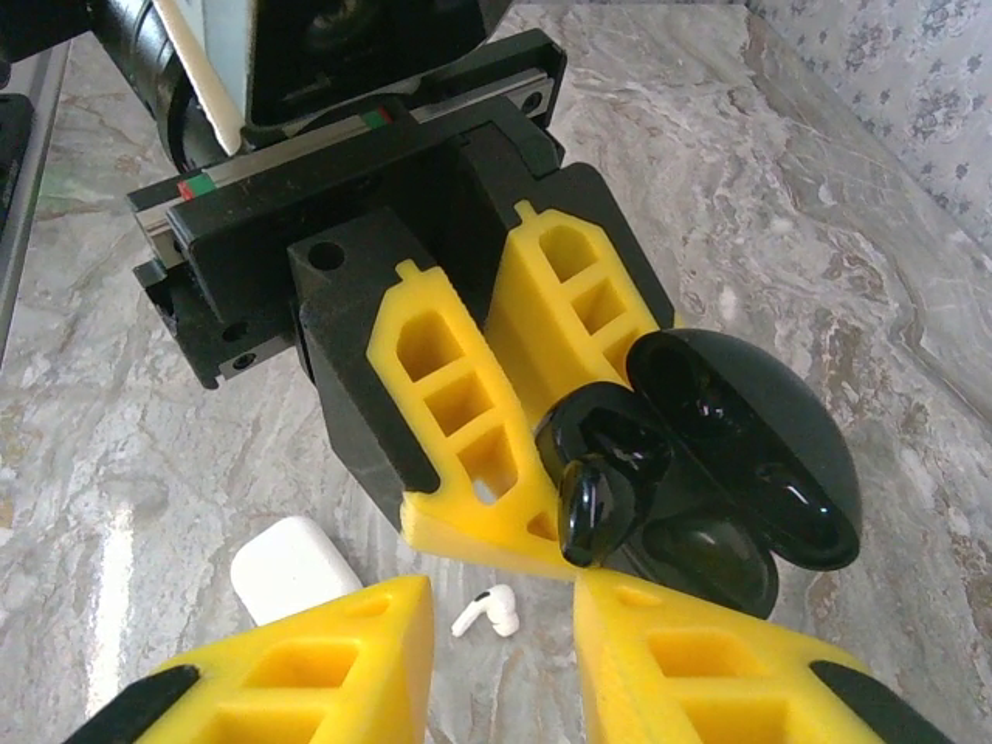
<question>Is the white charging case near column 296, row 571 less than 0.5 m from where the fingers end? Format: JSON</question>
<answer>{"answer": true}</answer>
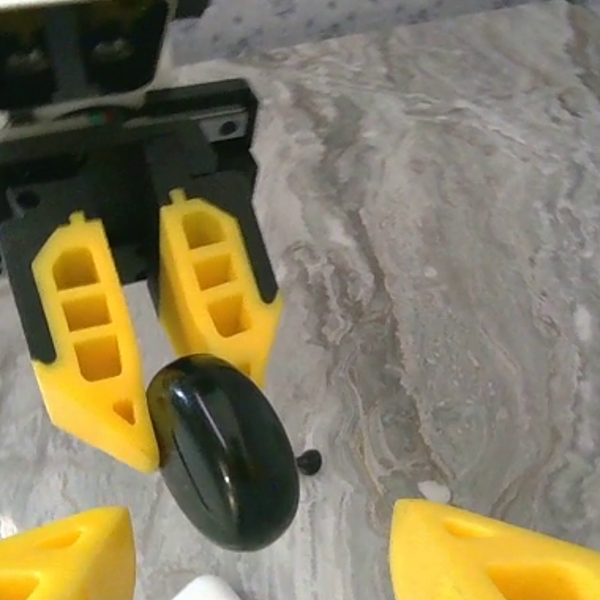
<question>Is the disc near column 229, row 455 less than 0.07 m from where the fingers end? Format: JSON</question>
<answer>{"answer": true}</answer>
